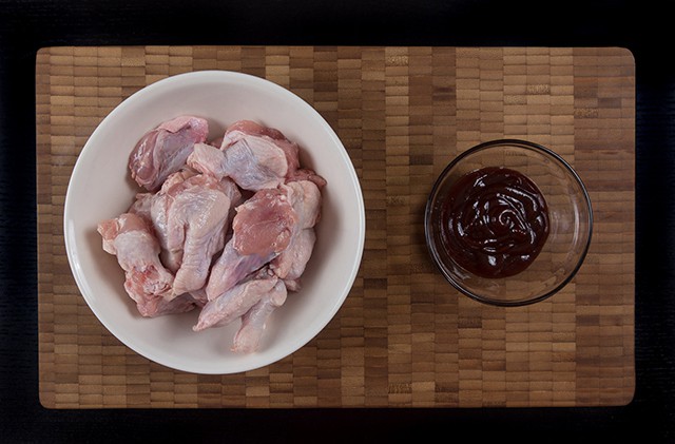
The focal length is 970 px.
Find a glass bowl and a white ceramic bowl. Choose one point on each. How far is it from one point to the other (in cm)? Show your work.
Glass bowl: at (559, 224), depth ≈ 76.8 cm
White ceramic bowl: at (118, 193), depth ≈ 73.7 cm
Difference across the image ≈ 34.4 cm
Depth difference = 76.8 - 73.7 = 3.1 cm
Straight-line distance = √(difference across the image² + depth difference²) = √(34.4² + 3.1²) = 34.5 cm
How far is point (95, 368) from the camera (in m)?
0.804
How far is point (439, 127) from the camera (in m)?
0.800
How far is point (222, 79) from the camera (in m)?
0.710
